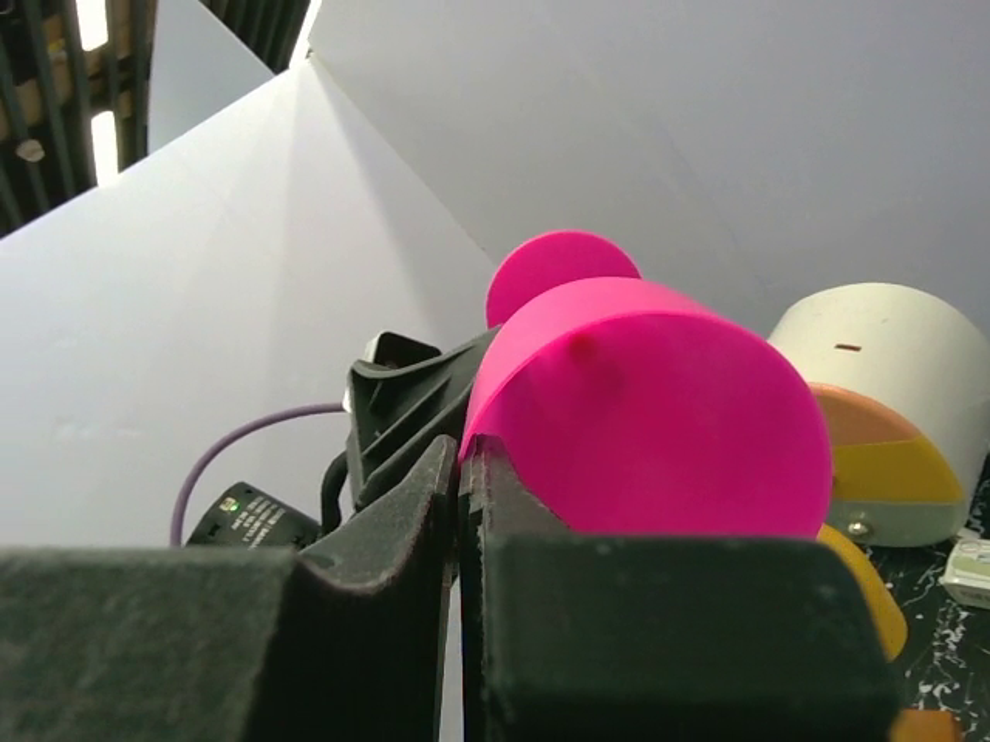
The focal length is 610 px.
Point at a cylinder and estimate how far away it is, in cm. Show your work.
Position in the image: (891, 362)
Edge pixels: (860, 285), (943, 538)
Size in the image = √((943 - 860)² + (538 - 285)²) = 266 px
Actual size ≈ 26.1 cm
Distance = focal length × actual size / size in the image = 610 × 26.1 / 266 = 59.9 cm
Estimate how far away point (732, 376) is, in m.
0.165
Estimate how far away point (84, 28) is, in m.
2.197
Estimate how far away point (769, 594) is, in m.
0.032
